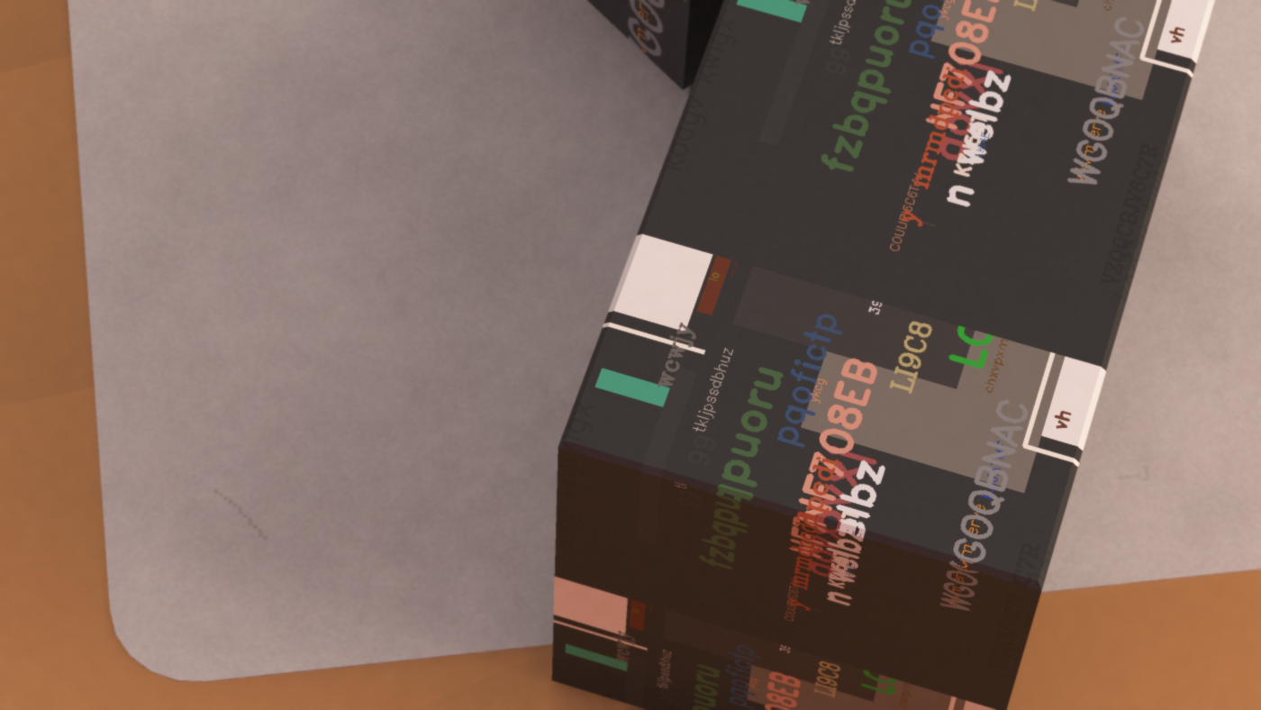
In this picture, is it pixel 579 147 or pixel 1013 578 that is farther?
pixel 579 147

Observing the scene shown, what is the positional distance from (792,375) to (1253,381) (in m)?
0.12

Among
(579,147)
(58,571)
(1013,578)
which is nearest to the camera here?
(1013,578)

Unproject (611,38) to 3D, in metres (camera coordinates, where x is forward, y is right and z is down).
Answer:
(0.604, -0.003, -0.052)

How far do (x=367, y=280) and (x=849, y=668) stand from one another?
0.372 feet

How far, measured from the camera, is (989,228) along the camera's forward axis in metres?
0.50

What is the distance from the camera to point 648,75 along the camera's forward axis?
601 millimetres

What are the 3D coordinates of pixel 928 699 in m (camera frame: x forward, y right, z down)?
(0.513, 0.041, 0.048)

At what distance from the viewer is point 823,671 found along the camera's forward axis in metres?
0.52

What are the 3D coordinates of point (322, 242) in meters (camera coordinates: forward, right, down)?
(0.584, -0.048, -0.018)

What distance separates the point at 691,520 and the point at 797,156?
0.175 feet

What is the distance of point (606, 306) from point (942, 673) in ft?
0.34

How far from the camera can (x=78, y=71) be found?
59.8cm

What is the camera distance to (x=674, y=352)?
19.25 inches

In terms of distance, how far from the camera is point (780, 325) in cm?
49.1

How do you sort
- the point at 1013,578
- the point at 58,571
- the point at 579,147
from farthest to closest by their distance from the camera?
the point at 579,147
the point at 58,571
the point at 1013,578

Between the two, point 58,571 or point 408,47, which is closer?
point 58,571

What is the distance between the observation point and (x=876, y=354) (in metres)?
0.49

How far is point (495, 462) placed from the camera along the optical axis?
56.6 cm

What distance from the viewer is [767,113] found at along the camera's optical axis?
0.51 metres

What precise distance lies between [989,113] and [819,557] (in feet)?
0.22

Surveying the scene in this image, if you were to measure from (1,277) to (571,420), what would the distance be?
0.438ft
